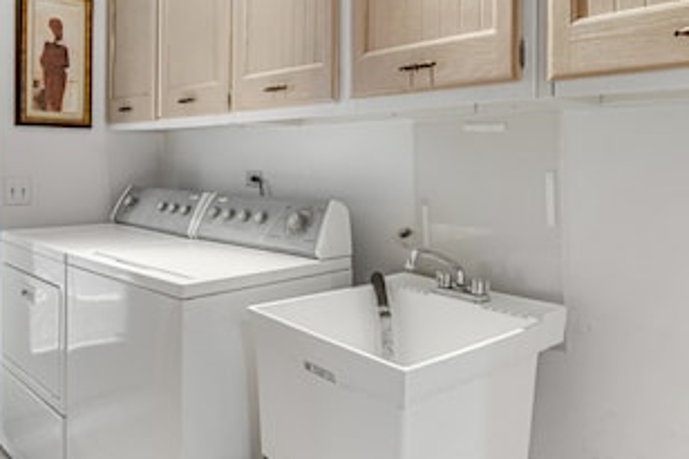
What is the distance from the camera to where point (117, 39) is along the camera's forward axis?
2.55m

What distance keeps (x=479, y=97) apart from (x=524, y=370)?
2.06 feet

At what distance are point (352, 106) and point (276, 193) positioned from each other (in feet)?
2.79

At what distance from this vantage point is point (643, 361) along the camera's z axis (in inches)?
60.3

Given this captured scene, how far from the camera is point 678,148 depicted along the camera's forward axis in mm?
1423

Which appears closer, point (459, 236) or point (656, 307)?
point (656, 307)

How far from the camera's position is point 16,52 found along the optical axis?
2.37 m

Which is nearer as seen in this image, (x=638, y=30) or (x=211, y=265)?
(x=638, y=30)

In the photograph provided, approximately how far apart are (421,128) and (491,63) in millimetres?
606

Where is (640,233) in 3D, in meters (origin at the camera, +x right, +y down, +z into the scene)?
(0.69, 0.00, 1.50)

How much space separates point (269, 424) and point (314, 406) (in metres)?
0.21

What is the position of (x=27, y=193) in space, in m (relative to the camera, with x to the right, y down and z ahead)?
(-1.42, -0.16, 2.49)

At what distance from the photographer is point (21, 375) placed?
7.14 ft

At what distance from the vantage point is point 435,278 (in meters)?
1.80

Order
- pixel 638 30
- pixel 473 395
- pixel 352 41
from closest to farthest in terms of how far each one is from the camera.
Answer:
pixel 638 30
pixel 473 395
pixel 352 41

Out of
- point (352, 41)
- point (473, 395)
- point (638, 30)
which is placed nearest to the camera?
point (638, 30)

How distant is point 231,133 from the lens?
2542mm

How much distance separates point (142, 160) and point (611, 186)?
2.18m

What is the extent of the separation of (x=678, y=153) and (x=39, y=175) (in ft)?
7.85

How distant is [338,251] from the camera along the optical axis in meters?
1.88

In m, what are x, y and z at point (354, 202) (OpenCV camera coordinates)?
(0.02, -0.10, 2.08)

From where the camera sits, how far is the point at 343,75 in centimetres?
159
